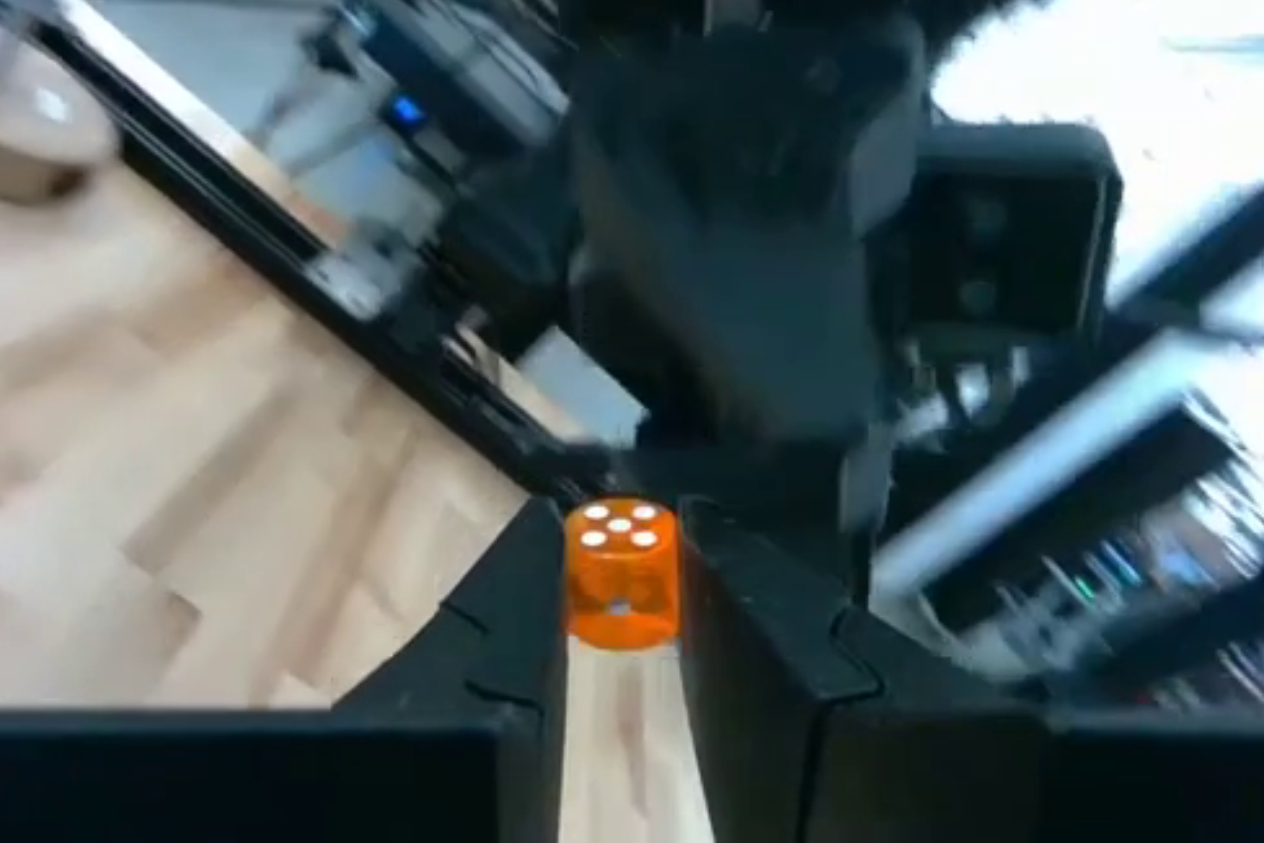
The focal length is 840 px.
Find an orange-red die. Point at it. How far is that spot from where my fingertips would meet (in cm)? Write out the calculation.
Where the fingertips would meet: pixel (622, 532), depth ~ 11.0 cm
Orange-red die: pixel (621, 528), depth ~ 9.7 cm
Forward = object depth - fingertip depth = 9.7 - 11.0 = -1.3 cm
Right of the fingertips ~ -0.1 cm
Down from the fingertips ~ -0.2 cm
Total distance = sqrt(forward**2 + right**2 + down**2) = sqrt((-1.3)**2 + (-0.1)**2 + (-0.2)**2) = 1.3 cm
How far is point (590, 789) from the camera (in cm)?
44.9
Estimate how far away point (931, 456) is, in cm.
60.5
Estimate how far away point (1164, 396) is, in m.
3.64
